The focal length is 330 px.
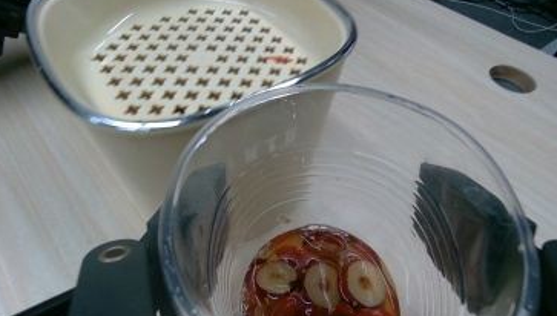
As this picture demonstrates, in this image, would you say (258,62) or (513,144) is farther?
(513,144)

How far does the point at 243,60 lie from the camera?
194mm

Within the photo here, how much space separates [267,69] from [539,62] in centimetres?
37.5

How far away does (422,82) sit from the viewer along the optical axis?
1.143 ft

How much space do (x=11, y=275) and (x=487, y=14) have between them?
2.127 m

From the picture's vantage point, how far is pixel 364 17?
427 mm

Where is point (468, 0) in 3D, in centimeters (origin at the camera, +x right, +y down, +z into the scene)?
(104.5, -86.4, 178.8)

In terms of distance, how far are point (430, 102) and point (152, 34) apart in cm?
26.0

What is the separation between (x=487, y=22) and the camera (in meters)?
1.654

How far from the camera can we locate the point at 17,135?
0.946ft

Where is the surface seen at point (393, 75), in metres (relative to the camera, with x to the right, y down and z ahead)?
(0.124, -0.088, 0.353)

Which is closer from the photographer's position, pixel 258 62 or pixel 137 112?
pixel 137 112

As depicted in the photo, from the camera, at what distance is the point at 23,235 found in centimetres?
23.2

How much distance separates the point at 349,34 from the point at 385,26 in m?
0.290

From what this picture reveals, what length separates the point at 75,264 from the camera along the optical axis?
22.0 cm

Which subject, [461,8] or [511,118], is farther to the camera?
[461,8]

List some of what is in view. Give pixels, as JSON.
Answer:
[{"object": "cup", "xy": [347, 227]}]

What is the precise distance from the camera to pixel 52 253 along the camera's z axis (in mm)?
225
